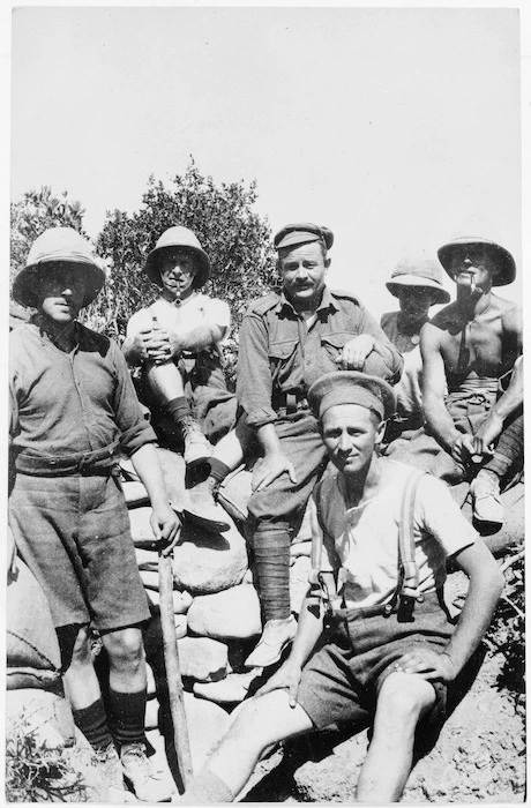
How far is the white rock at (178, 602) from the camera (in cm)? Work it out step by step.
Edge pixels: (148, 598), (193, 599)
Physical size: about 24.8 cm
Size in pixels = sqrt((193 - 148)^2 + (599 - 598)^2) = 45 px
Focal length: about 710 px
Depth = focal length * physical size / size in pixels = 710 * 24.8 / 45 = 391.3 cm
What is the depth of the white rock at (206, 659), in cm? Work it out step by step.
Edge pixels: (178, 660), (228, 660)
Physical size: about 26.6 cm
Size in pixels = 228 - 178 = 50 px
Depth = focal length * physical size / size in pixels = 710 * 26.6 / 50 = 377.7 cm
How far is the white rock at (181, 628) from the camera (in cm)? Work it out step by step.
Edge pixels: (179, 614), (181, 638)
Physical size: about 13.5 cm
Size in pixels = sqrt((181 - 179)^2 + (638 - 614)^2) = 24 px
Depth = focal length * physical size / size in pixels = 710 * 13.5 / 24 = 399.4 cm
